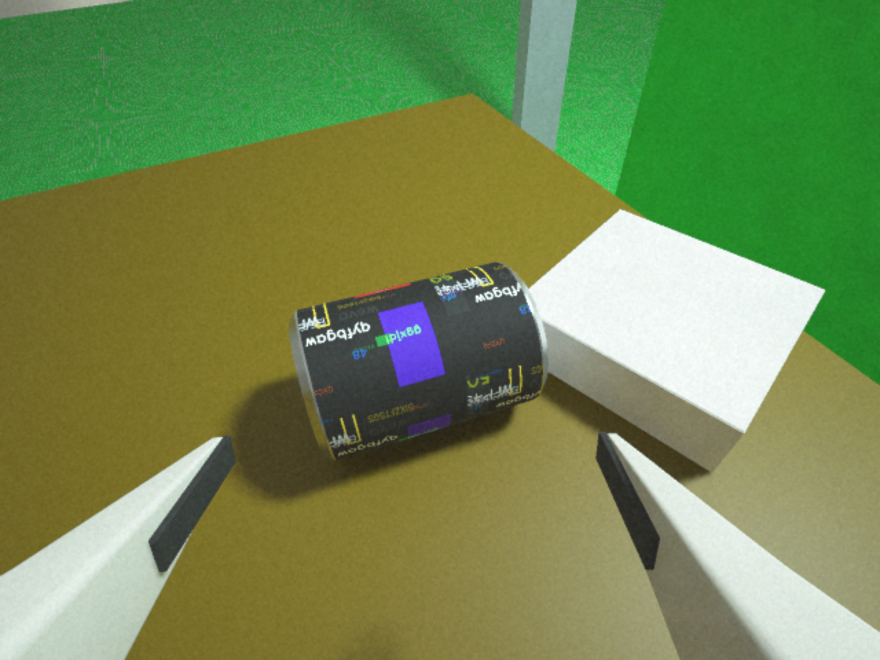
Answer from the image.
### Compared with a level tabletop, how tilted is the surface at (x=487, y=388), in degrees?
around 76°

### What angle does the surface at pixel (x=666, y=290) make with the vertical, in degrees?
around 90°

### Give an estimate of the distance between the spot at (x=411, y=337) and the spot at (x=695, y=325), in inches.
around 6 in

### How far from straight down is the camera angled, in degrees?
around 43°

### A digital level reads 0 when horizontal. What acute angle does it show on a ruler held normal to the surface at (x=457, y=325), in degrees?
around 64°

